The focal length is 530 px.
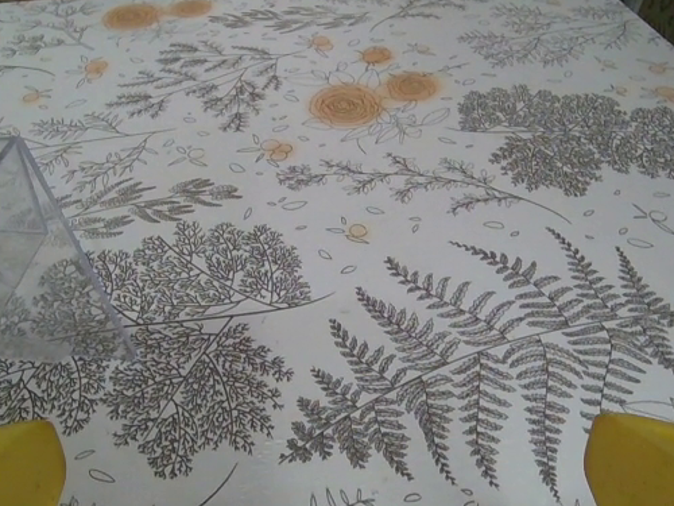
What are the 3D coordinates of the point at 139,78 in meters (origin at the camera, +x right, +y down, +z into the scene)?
(-0.116, -0.103, 0.303)

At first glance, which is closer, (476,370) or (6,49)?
(476,370)

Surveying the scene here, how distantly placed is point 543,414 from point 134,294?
0.507ft

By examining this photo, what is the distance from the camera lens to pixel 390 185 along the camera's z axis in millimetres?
245

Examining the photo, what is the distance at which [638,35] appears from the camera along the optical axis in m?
0.34

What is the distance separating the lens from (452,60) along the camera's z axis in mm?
318

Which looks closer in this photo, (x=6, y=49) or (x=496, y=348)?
(x=496, y=348)

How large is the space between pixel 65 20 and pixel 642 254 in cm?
37.3

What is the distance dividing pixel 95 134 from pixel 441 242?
0.608ft

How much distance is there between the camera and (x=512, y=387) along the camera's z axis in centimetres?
18.1

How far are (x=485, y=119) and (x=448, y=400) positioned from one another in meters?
0.16

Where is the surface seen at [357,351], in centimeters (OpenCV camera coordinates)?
(0.7, 3.5, 18.9)

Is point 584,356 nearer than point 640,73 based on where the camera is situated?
Yes

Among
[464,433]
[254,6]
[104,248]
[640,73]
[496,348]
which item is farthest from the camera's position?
[254,6]

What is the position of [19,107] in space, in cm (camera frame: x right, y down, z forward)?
(-17.8, -8.1, 28.4)

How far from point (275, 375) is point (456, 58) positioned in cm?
23.1

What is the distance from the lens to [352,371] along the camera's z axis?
0.18 m

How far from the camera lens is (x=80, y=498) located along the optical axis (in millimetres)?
155

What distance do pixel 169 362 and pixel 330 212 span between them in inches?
3.69

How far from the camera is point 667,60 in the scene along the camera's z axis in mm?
320

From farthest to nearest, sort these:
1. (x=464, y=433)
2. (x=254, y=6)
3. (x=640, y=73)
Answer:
(x=254, y=6) > (x=640, y=73) > (x=464, y=433)

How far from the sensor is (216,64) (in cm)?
31.4

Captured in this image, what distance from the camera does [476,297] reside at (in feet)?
0.67
